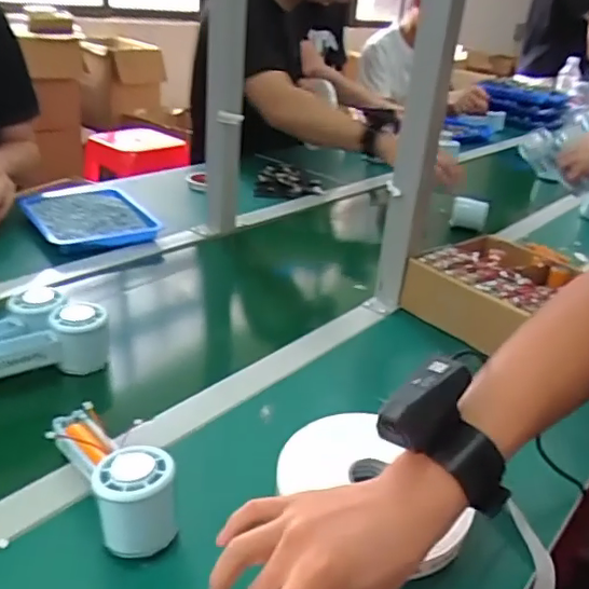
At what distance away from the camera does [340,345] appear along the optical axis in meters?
0.71

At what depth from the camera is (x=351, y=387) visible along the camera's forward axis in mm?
648

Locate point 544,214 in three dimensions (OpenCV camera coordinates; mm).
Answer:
(536, -173, 1287)

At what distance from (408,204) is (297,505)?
48.5 cm

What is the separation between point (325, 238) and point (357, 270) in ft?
0.50

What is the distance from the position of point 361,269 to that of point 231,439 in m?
0.92

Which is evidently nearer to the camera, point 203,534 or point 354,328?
point 203,534

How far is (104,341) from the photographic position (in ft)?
2.07

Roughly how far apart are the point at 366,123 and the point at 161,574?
0.92 metres

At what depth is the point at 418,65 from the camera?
92.9 centimetres

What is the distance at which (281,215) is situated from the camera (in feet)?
3.71

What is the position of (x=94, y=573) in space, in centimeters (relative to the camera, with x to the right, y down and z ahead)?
(-14.2, 19.8, 42.7)

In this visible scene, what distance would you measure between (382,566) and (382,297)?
19.63 inches

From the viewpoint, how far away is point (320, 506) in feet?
1.21

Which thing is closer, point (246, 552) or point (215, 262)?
point (246, 552)

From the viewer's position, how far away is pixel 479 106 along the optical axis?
7.423 feet

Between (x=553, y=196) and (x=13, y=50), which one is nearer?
(x=13, y=50)

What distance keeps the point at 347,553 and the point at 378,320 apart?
470mm

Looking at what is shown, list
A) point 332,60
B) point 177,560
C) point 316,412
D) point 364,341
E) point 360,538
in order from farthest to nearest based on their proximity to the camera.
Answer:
1. point 332,60
2. point 364,341
3. point 316,412
4. point 177,560
5. point 360,538

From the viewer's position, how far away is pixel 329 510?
363 millimetres

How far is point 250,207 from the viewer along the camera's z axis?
1.23 m

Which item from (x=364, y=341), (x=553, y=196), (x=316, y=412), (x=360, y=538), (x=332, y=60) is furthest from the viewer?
(x=332, y=60)

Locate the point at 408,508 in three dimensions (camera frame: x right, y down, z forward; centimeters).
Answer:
(6.9, 13.0, 36.6)
